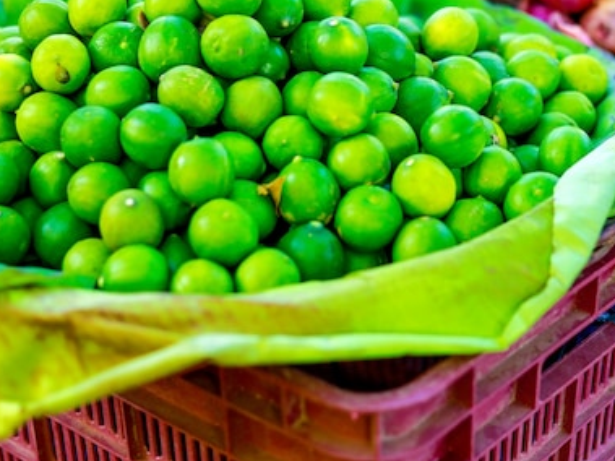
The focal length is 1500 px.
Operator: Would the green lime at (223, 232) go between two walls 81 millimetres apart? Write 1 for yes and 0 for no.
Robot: 1
